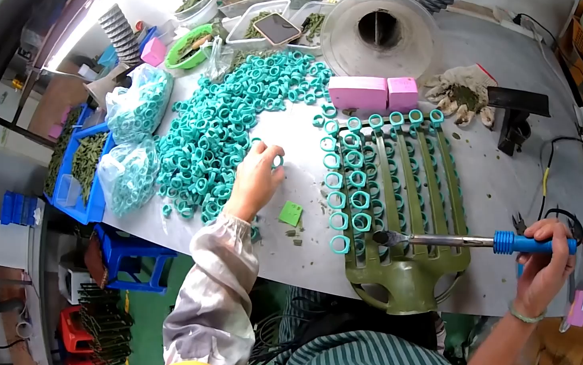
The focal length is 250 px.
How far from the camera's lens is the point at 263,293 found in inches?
43.28

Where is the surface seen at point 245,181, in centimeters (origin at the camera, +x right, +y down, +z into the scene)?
(-7.2, -0.2, 38.1)

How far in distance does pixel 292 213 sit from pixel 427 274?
0.852 feet

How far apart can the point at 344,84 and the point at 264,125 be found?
0.669 feet

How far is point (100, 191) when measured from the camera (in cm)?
67.4

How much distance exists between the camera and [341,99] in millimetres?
463

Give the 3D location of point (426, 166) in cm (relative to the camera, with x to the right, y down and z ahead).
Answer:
(22.4, -3.2, 36.6)

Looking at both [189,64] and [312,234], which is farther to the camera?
[189,64]

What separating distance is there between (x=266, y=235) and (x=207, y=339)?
9.16 inches

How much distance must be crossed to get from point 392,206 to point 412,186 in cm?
4.9

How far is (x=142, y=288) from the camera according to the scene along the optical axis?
1.268m

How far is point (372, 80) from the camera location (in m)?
0.412

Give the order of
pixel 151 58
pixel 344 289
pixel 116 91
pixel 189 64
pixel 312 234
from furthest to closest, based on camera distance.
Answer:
pixel 151 58 > pixel 189 64 > pixel 116 91 > pixel 312 234 > pixel 344 289

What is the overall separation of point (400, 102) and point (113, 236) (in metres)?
1.378

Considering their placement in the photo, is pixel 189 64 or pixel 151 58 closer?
pixel 189 64

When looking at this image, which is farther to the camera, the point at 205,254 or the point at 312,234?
the point at 312,234

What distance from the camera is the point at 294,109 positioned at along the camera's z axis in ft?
1.742

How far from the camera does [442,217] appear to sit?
328 millimetres

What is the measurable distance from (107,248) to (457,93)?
61.14 inches

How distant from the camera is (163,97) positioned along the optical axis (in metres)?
0.611

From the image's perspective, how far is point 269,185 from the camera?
0.394 m

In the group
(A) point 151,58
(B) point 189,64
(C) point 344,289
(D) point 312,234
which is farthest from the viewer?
(A) point 151,58

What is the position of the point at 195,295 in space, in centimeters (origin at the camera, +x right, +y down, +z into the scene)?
(-13.8, 15.5, 30.1)
